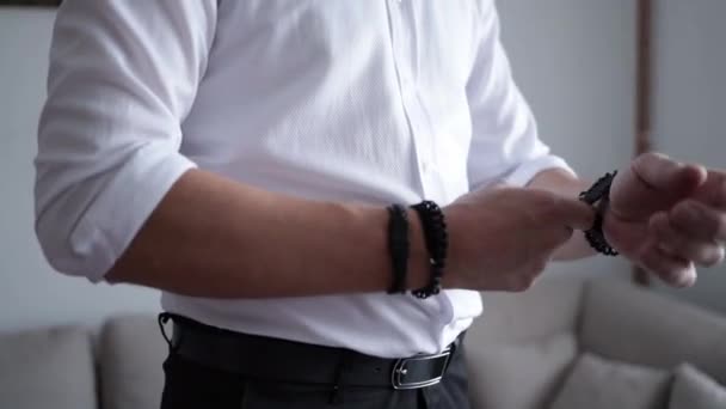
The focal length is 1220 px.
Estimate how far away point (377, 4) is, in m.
1.029
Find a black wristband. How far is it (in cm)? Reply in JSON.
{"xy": [432, 245], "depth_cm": 86.9}
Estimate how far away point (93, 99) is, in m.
0.854
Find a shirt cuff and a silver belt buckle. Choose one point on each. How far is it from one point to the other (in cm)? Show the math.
Shirt cuff: pixel (122, 211), depth ≈ 84.1 cm
Silver belt buckle: pixel (419, 384), depth ≈ 105.3 cm
Offset in the image plane ≈ 26.2 cm
Depth offset = 105.3 − 84.1 = 21.2 cm
Distance = √(offset in the image plane² + depth offset²) = √(26.2² + 21.2²) = 33.7 cm
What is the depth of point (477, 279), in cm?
88.5
